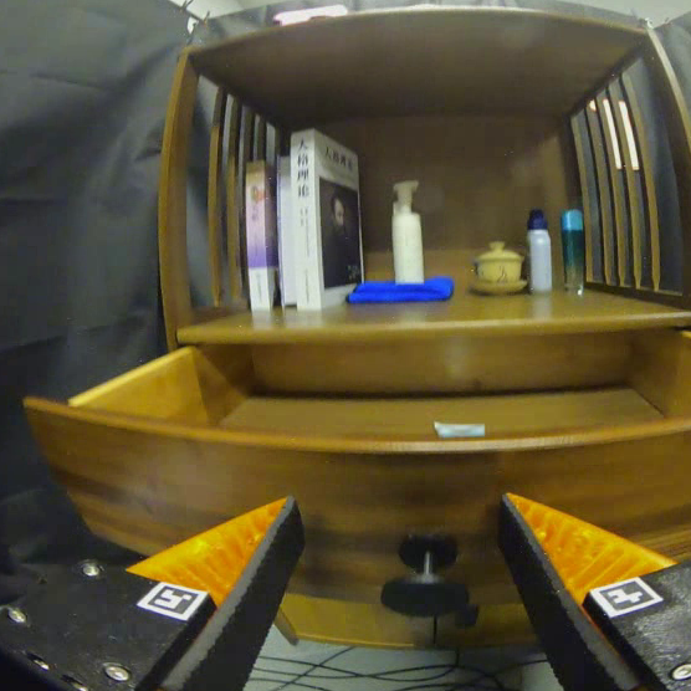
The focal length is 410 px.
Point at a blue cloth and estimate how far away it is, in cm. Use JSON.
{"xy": [377, 292], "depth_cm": 55.7}
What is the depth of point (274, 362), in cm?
48.6
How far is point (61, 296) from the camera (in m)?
0.68
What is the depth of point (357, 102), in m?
0.56
